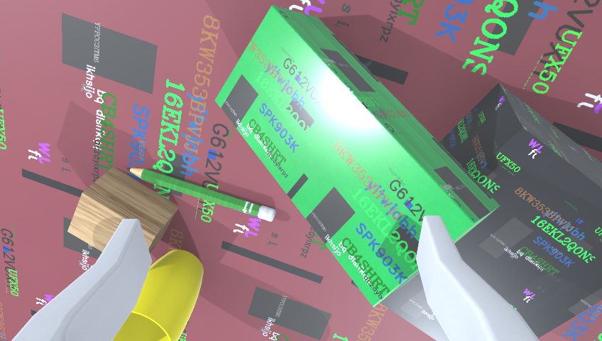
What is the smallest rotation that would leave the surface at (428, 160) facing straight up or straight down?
90°
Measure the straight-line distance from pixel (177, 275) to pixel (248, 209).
72 millimetres
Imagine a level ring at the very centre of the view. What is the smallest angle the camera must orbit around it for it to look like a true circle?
31°
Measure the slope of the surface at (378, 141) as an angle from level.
32°
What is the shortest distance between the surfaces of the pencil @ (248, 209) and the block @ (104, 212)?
8 millimetres
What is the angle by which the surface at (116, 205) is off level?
90°
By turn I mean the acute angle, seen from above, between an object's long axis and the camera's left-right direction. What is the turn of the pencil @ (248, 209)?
14°
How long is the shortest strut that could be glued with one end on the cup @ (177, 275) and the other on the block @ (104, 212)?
5 millimetres
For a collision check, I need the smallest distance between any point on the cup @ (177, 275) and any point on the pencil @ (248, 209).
55 millimetres
